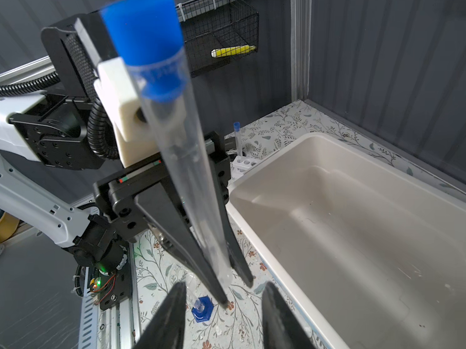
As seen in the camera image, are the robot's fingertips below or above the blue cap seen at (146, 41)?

The robot's fingertips appear below the blue cap seen at (146, 41) in the camera image.

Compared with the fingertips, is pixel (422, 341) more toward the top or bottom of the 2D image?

Pixel (422, 341) is closer to the bottom edge than the fingertips.

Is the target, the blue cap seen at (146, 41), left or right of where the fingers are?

The answer is left.

